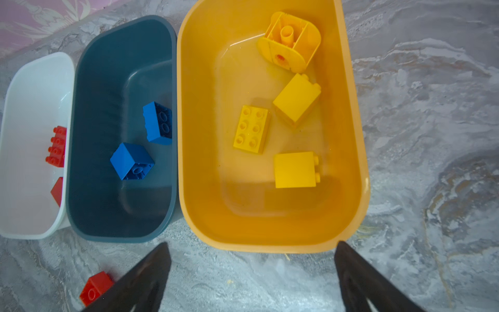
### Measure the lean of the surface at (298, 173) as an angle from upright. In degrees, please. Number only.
88

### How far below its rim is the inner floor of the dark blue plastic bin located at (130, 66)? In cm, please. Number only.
6

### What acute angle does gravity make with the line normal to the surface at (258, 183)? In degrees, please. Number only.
2

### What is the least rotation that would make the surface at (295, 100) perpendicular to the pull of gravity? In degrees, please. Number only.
2

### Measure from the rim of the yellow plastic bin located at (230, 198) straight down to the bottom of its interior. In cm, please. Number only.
6

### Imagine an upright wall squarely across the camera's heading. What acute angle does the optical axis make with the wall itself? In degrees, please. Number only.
18

